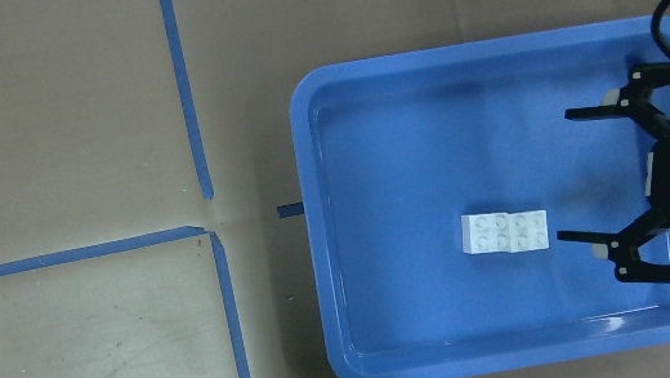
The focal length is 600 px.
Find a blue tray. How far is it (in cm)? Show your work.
Location: (414, 141)
Edge pixels: (469, 45), (519, 367)
Span in pixels = sqrt((519 - 469)^2 + (367 - 45)^2) = 326 px
True span ≈ 26.4 cm
Distance = focal length * true span / span in pixels = 600 * 26.4 / 326 = 48.6 cm
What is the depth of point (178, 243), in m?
0.509
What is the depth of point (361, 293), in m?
0.513
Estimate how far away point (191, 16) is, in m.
0.497
